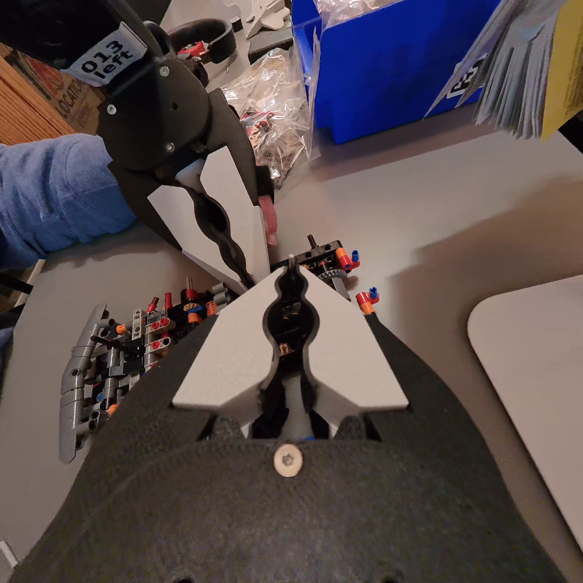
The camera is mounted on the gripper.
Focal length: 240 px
1. distance from camera to pixel (x=490, y=331)? Give it in millimeters. Digits only.
160
2. Pick the nearer of pixel (x=231, y=349) and the thin axle at pixel (x=291, y=261).
pixel (x=231, y=349)
3. Distance from pixel (x=40, y=486) to the thin axle at pixel (x=291, y=261)? Give it in millimeters. Digits only.
262
4. So how far away from us is pixel (x=438, y=370) in this picture? Give it in millimeters. Digits only.
160
5. Tell me how far into the scene pixel (x=442, y=161) sits, measured from the camera. Give it in millimeters. Digits only.
235
6. When you look at this photo, can you tell me which of the two, pixel (x=40, y=486) or pixel (x=253, y=129), is positioned farther away from the camera that took it?
pixel (x=253, y=129)
7. Depth of pixel (x=121, y=56) from the viewer? Give it in millimeters. Digits only.
130
8. Tell me how far it is between pixel (x=442, y=161) and pixel (x=231, y=349). Give it in millimeters. Digits only.
268
